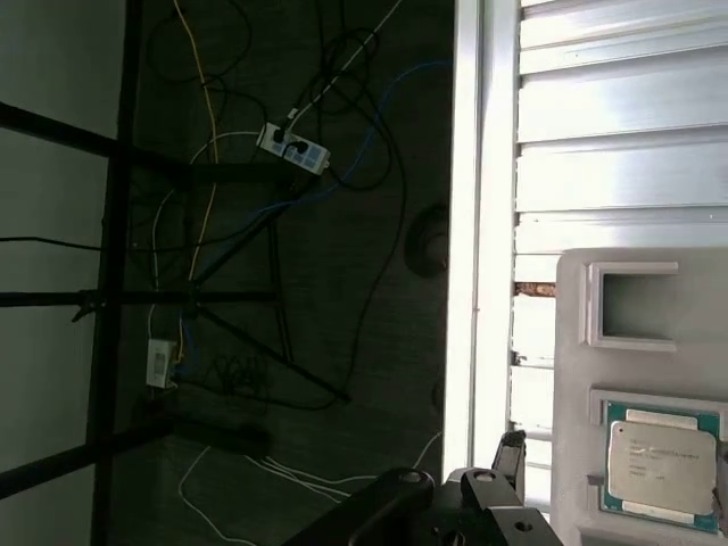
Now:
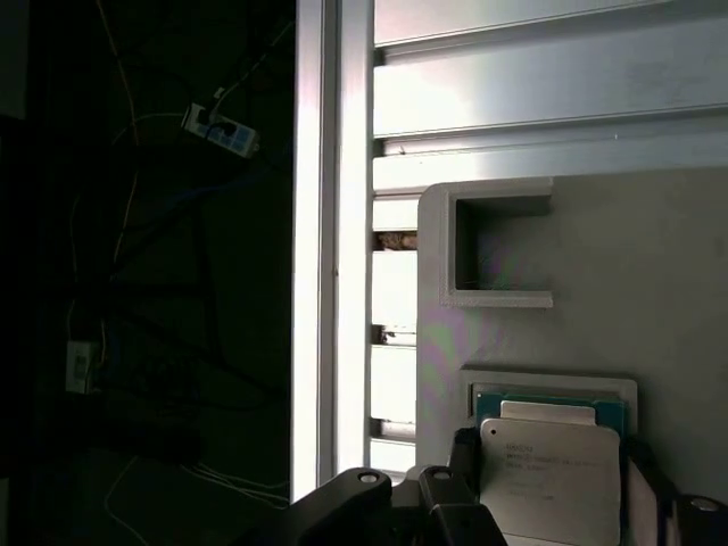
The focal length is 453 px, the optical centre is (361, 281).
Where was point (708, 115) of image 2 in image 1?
out of view
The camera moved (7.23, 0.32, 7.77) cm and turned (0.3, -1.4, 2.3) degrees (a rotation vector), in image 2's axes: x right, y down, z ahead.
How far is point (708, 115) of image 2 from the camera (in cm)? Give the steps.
In image 1: out of view, so can't triangulate
Estimated depth ~ 11.3 cm
